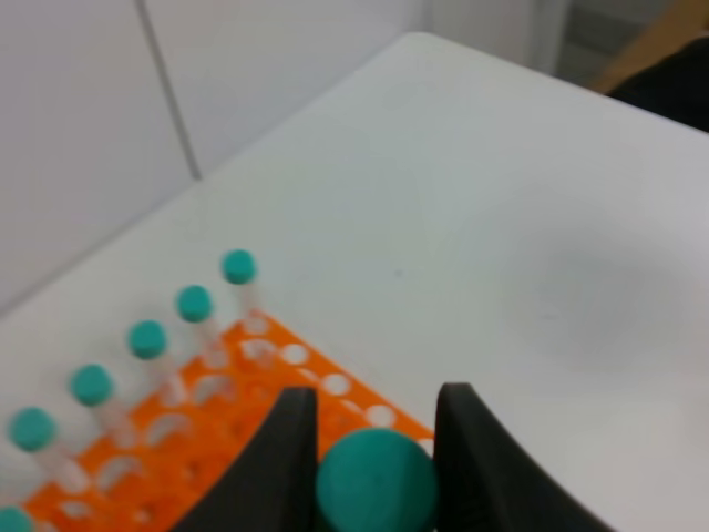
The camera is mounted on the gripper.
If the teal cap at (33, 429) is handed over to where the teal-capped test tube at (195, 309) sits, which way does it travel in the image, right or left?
right

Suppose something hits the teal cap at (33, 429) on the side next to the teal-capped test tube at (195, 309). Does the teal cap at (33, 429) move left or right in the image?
left

